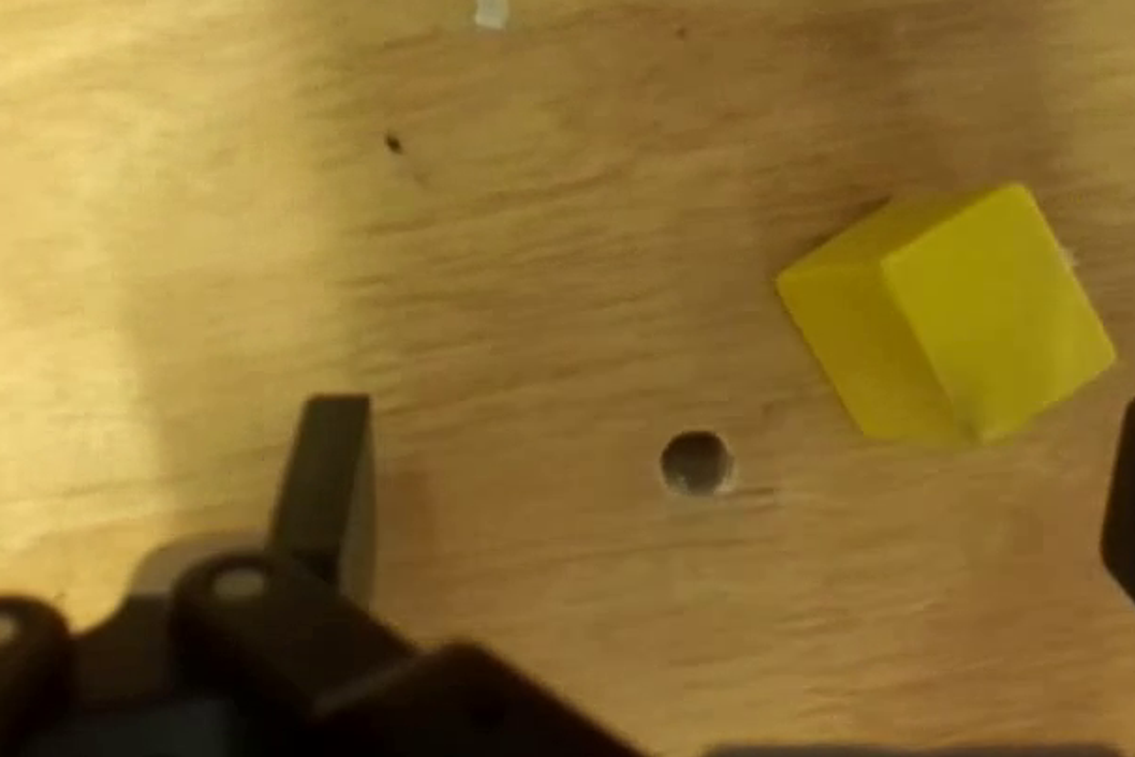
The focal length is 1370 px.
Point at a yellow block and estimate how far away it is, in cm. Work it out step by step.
Location: (972, 315)
Edge pixels: (831, 388), (1065, 250)
Size in pixels = sqrt((1065 - 831)^2 + (388 - 250)^2) = 272 px
Real size ≈ 3.5 cm
Distance from the camera = focal length * real size / size in pixels = 1370 * 3.5 / 272 = 17.6 cm
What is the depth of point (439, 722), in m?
0.09
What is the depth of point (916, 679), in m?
0.20
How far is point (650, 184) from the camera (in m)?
0.18
